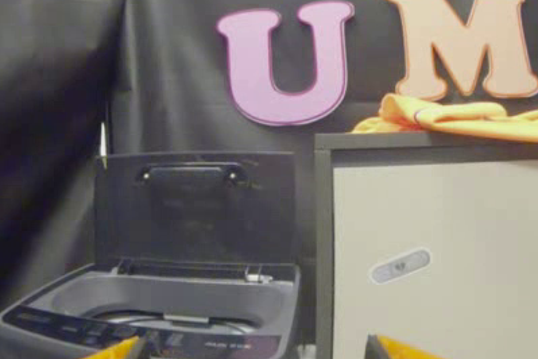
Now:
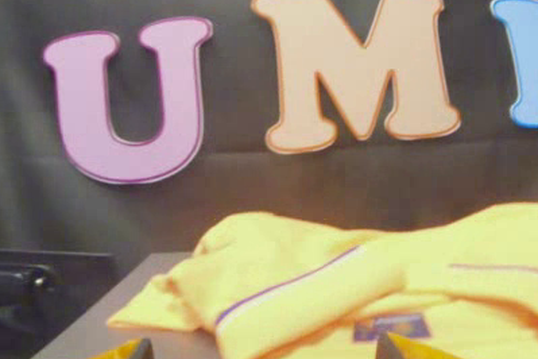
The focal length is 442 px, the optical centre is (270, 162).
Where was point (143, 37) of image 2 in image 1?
[300, 14]
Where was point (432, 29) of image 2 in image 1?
[516, 15]
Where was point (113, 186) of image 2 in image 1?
[270, 127]
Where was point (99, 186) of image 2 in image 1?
[258, 127]
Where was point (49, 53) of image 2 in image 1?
[222, 24]
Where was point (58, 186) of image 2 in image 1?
[223, 127]
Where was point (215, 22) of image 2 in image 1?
[355, 4]
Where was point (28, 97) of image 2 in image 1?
[200, 59]
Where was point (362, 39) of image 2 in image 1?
[464, 21]
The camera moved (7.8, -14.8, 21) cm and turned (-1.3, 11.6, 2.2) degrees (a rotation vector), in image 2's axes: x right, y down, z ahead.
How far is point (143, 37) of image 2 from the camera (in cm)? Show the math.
Same point in image 1: (300, 14)
Lens distortion: too large to triangulate
Depth by eye ≈ 68.1 cm
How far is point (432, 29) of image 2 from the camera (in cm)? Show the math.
Same point in image 1: (516, 15)
Lens distortion: too large to triangulate
Depth by eye ≈ 70.4 cm
